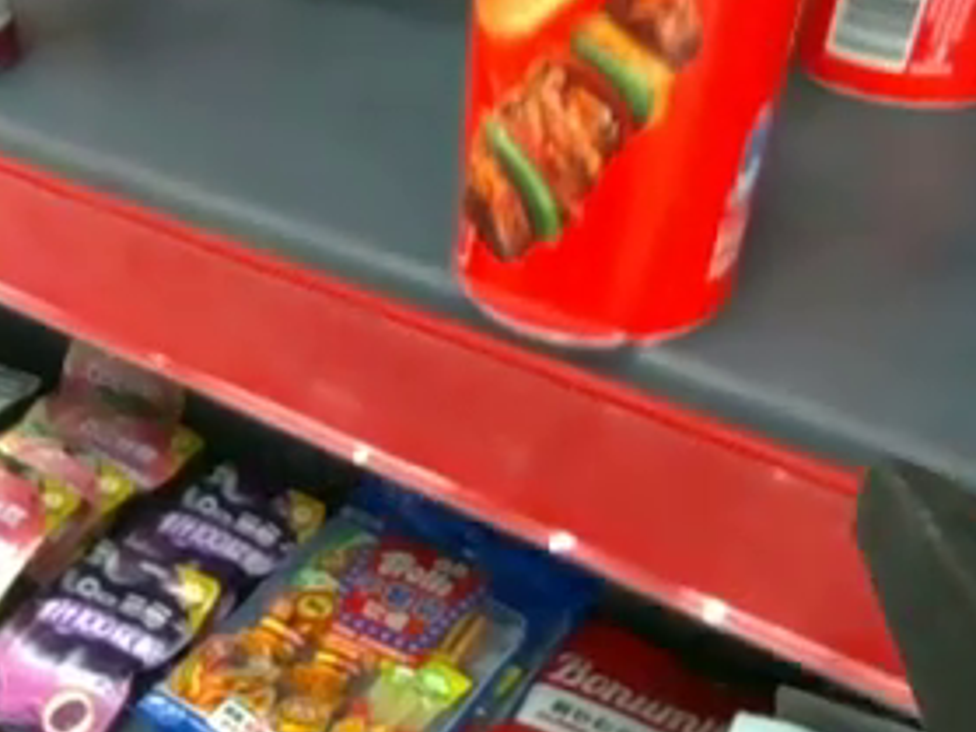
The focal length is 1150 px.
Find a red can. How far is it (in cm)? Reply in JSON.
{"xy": [624, 117], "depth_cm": 21.2}
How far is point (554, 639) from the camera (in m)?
0.72
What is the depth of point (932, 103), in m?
0.34
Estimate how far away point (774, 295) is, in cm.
27.0
